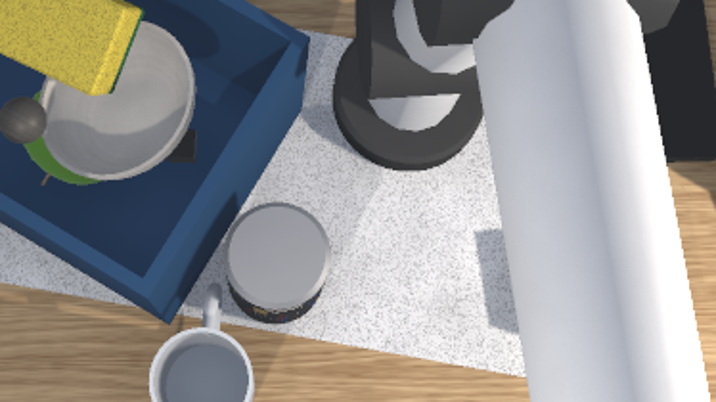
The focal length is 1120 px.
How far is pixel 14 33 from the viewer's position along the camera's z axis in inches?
29.28

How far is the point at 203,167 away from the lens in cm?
87.9

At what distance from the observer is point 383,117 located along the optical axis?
860mm

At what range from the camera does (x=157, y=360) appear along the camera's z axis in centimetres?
74.7

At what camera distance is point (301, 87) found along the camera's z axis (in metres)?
0.824

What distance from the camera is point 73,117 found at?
790 millimetres

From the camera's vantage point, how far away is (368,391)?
0.858 metres

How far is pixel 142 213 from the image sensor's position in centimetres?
86.7
